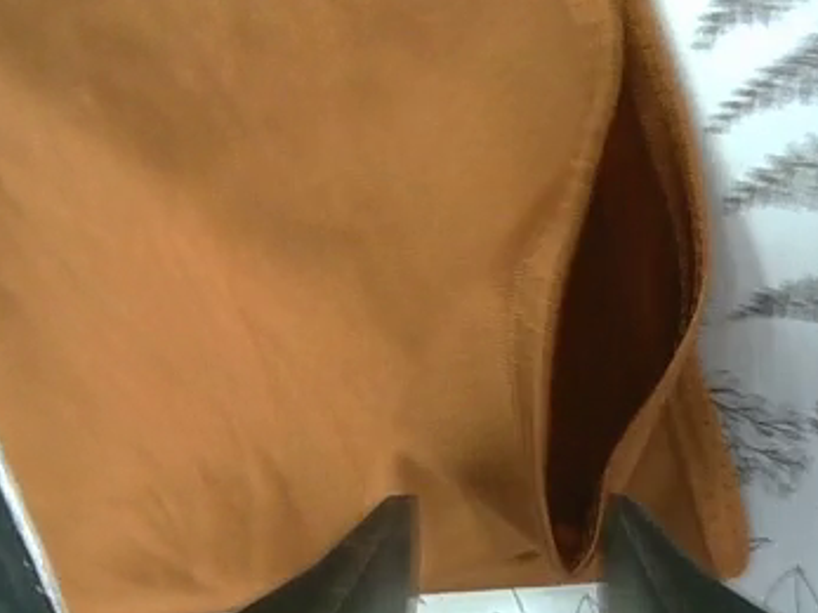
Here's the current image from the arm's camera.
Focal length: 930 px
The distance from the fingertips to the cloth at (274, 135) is 100 mm.
